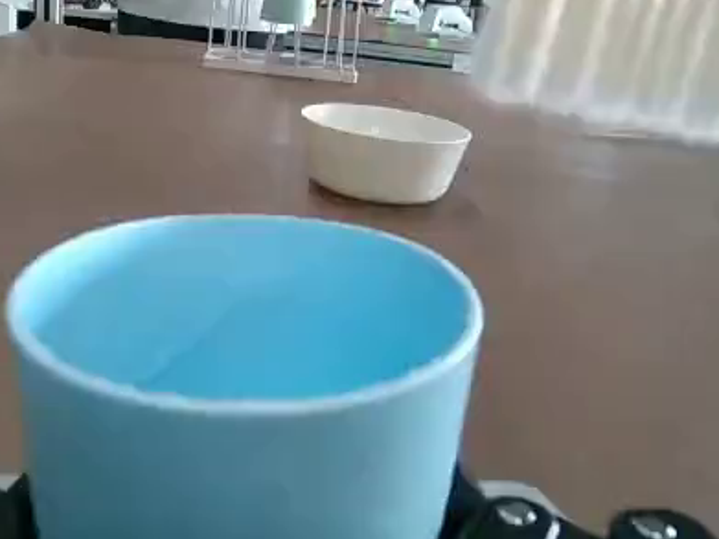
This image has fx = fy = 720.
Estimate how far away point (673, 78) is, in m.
0.23
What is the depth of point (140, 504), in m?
0.08
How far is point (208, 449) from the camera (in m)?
0.07
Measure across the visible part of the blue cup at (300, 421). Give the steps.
Actual size ~ 5.5 cm
Edges: (24, 421), (462, 421)
Size in pixels = 462 - 24 = 438 px
